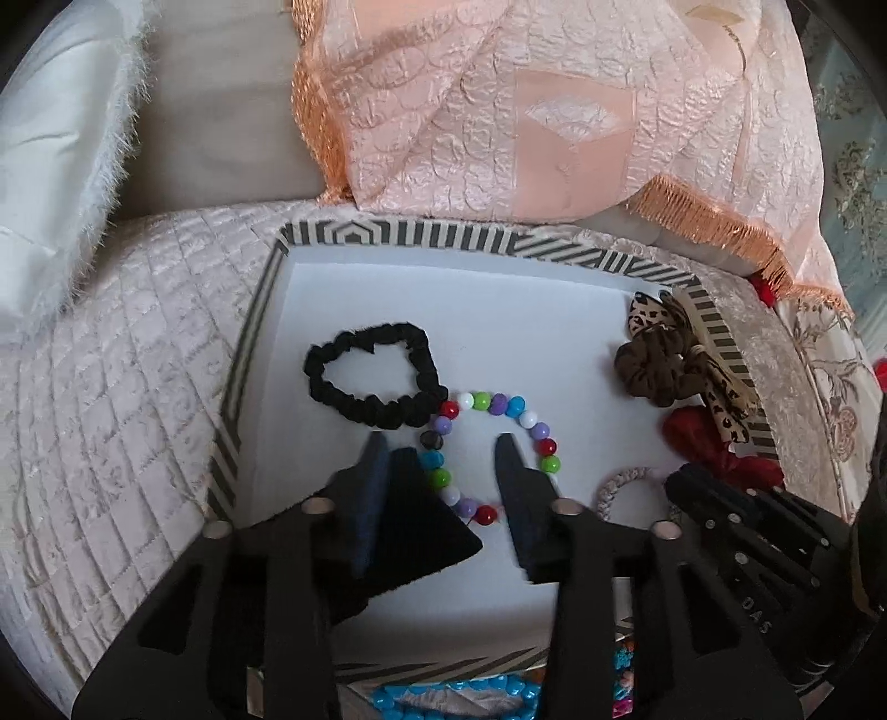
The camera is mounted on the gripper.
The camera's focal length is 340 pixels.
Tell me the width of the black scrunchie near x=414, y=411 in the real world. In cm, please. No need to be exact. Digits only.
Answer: 6
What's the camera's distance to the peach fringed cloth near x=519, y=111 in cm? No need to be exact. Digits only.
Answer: 21
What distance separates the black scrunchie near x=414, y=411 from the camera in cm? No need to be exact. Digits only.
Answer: 16
